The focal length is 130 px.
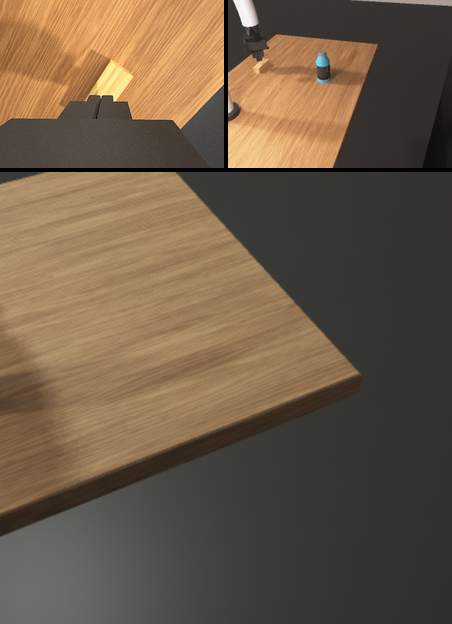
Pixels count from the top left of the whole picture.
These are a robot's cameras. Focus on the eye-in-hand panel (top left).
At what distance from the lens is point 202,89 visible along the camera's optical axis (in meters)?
0.16

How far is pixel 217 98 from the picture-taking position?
1.17 m

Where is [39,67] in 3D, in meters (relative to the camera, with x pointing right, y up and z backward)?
(-0.090, 0.020, -0.155)

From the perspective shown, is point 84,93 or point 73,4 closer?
point 73,4

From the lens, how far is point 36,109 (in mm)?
172

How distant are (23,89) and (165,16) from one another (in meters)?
0.19

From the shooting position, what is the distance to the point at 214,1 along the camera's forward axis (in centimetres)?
13.3

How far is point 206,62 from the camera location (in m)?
0.15

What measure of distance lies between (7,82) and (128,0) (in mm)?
175

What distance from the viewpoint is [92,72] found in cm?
15.6

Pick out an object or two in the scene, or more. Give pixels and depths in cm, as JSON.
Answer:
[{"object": "block", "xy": [111, 81], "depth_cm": 13.4}]

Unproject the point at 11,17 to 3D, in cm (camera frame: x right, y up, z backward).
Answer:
(-11.2, 7.3, -14.0)

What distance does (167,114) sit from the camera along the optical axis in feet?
0.56

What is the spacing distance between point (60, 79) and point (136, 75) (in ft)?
0.32

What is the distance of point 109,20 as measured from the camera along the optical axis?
13.9cm

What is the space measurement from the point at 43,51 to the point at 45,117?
0.293 ft
